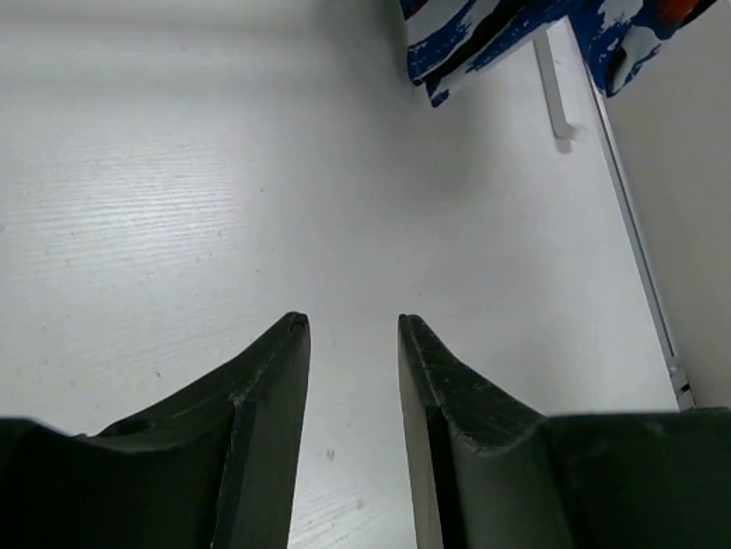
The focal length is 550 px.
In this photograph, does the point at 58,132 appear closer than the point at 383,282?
Yes

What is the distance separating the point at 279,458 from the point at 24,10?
1.258 feet

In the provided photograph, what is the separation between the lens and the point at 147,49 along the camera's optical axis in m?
0.393

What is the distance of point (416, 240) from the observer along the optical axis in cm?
49.3

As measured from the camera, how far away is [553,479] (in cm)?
3.7

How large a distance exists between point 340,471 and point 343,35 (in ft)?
1.223

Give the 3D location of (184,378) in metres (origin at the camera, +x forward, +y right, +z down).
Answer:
(0.367, -0.121, 0.069)

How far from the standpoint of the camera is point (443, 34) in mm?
457

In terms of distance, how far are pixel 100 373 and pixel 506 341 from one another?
355mm

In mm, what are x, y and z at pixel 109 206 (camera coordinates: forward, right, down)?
(361, -168, -45)

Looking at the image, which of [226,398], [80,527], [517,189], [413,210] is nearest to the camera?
[80,527]

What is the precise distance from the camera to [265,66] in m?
0.443

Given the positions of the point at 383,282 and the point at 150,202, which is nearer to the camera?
the point at 150,202

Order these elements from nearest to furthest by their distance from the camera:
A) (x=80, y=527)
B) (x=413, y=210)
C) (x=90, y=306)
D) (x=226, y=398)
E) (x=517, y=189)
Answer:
(x=80, y=527)
(x=226, y=398)
(x=90, y=306)
(x=413, y=210)
(x=517, y=189)

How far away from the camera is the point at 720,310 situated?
0.688 meters

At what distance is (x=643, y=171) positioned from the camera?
713 mm

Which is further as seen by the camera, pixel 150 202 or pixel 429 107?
pixel 429 107

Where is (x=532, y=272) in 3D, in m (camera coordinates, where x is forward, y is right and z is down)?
(0.568, 0.174, -0.002)

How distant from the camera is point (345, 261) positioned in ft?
1.474

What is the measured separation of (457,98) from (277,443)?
0.508 metres

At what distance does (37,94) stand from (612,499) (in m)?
0.411

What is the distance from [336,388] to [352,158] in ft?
0.634

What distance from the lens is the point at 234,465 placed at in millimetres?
75
